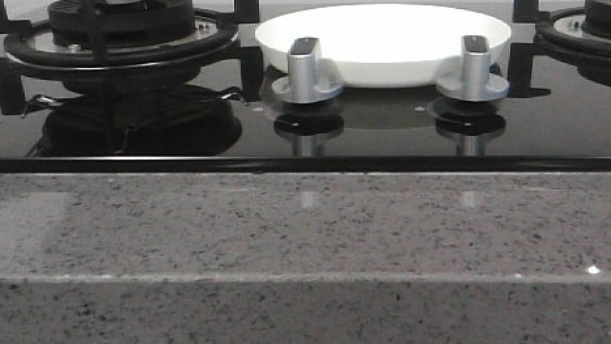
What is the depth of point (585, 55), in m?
0.470
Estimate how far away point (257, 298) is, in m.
0.237
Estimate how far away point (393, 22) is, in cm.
54.9
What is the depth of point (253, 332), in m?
0.242
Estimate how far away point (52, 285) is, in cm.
23.6
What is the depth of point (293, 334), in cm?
24.2
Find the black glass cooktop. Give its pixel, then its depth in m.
(351, 84), 0.397 m
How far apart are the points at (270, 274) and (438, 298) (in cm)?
6.2
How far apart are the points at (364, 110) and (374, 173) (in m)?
0.097
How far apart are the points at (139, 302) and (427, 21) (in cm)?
37.1
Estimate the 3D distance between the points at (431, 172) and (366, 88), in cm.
10.6
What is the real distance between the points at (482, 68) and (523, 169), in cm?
6.4
